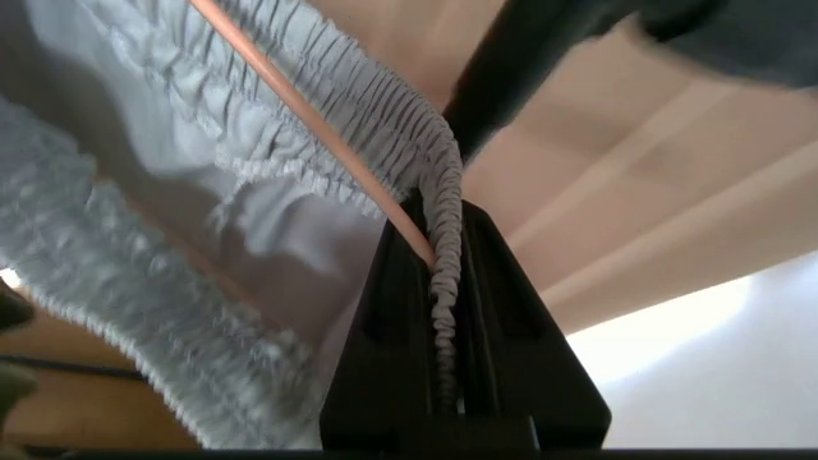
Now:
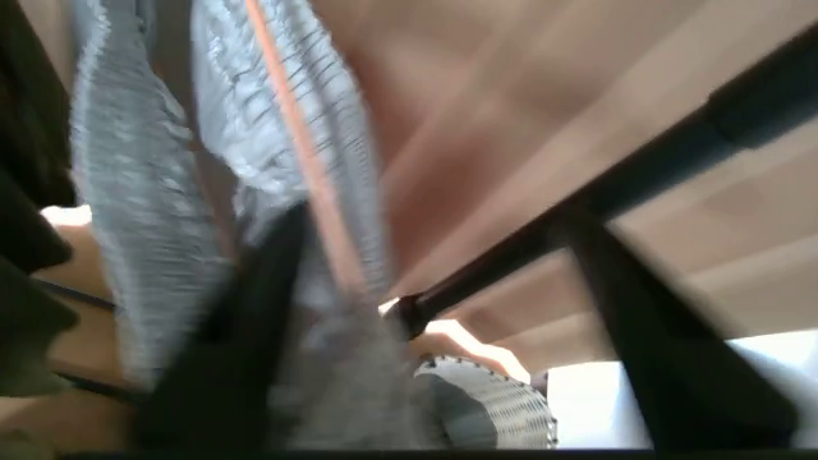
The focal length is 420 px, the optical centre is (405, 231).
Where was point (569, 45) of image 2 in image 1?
[452, 37]
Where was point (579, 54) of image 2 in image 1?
[464, 44]
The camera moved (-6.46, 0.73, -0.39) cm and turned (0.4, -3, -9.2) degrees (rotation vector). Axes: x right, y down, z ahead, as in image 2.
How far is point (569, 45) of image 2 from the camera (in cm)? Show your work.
In image 1: (452, 37)
Lens distortion: small
Without the rotation = (452, 37) rotated by (-0.4, 3, 9.2) degrees = (505, 51)
Disparity in x = 505 − 569 = -64 px
Pixels from centre = 505 − 405 = 100 px
Depth = (focal length × move right − pixels from centre × move ahead) / disparity = (420 × (-6.46) − 100 × (-0.39)) / (-64) = (-2713.2 − (-39)) / (-64) = -2674.2 / (-64) = 41.8 cm
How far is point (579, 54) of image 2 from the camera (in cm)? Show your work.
In image 1: (464, 44)
Lens distortion: small
Without the rotation = (464, 44) rotated by (-0.4, 3, 9.2) degrees = (516, 59)
Disparity in x = 516 − 579 = -63 px
Pixels from centre = 516 − 405 = 111 px
Depth = (focal length × move right − pixels from centre × move ahead) / disparity = (420 × (-6.46) − 111 × (-0.39)) / (-63) = (-2713.2 − (-43.29)) / (-63) = -2669.91 / (-63) = 42.4 cm
